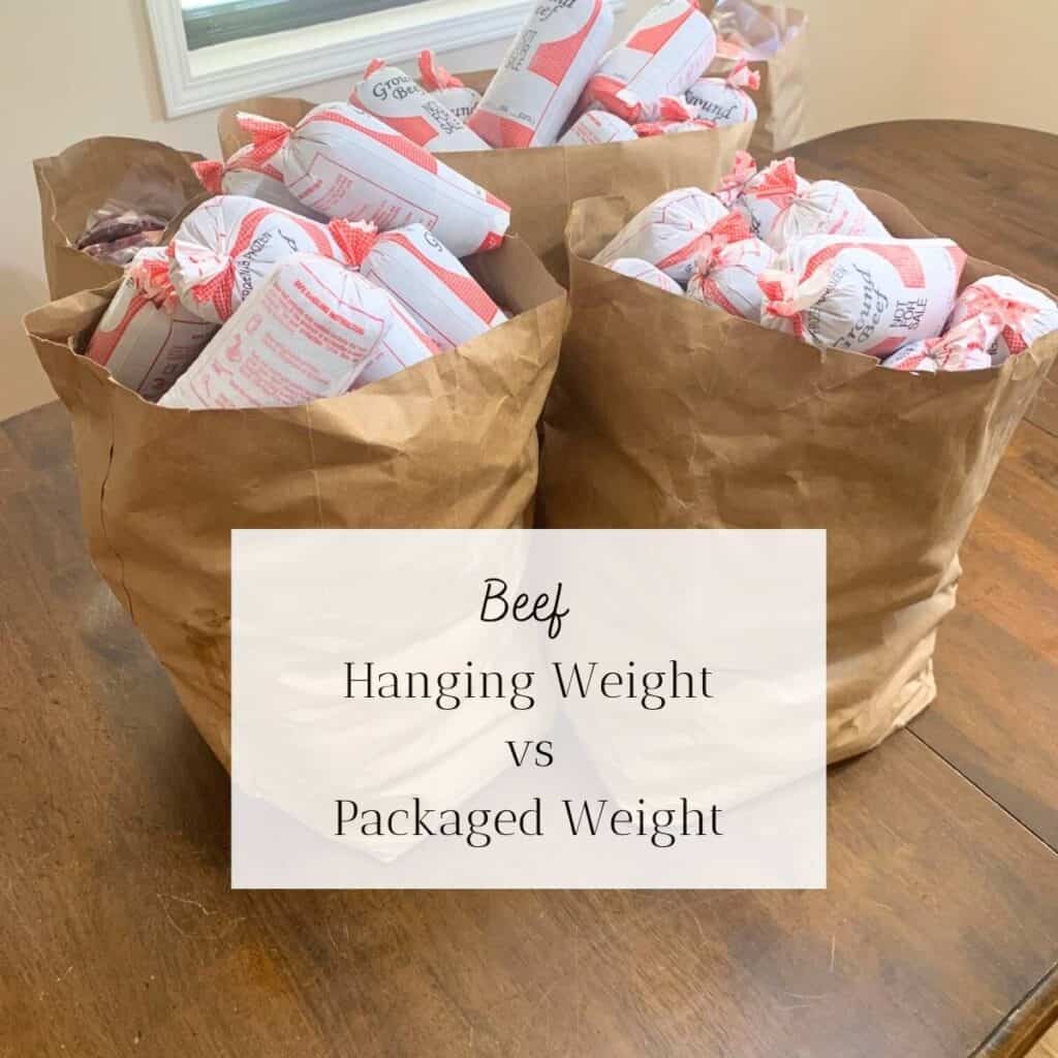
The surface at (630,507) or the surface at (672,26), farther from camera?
The surface at (672,26)
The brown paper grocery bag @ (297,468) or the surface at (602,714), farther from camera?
The surface at (602,714)
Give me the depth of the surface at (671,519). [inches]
45.3 inches
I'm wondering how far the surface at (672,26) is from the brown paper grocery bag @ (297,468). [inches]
25.3 inches
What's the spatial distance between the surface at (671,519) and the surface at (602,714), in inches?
6.6 inches
